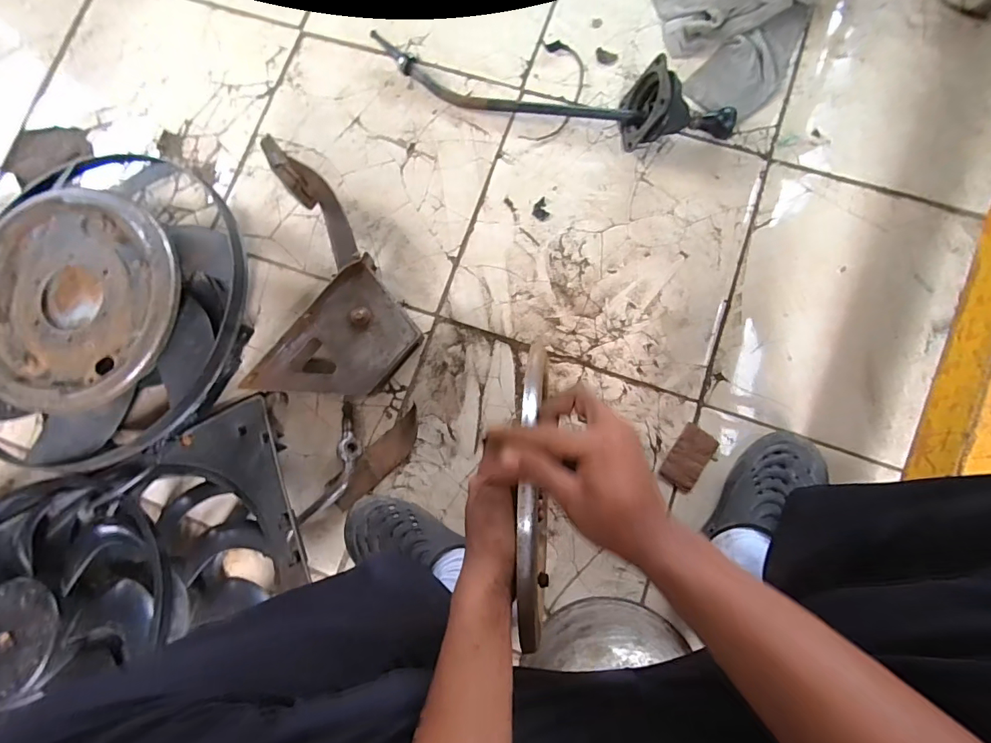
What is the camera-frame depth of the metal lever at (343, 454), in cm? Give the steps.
Opposite edges: (350, 400), (300, 525)
Physical size parallel to the image plane ~ 19.8 cm
Apparent size = sqrt((350 - 300)**2 + (525 - 400)**2) = 135 px
Focal length ~ 460 px
Distance from the camera = focal length * physical size / apparent size = 460 * 19.8 / 135 = 67.5 cm
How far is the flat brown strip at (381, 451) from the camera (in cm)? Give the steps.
Opposite edges: (336, 503), (417, 427)
Physical size parallel to the image plane ~ 16.4 cm
Apparent size = sqrt((417 - 336)**2 + (503 - 427)**2) = 111 px
Distance from the camera = focal length * physical size / apparent size = 460 * 16.4 / 111 = 68.0 cm
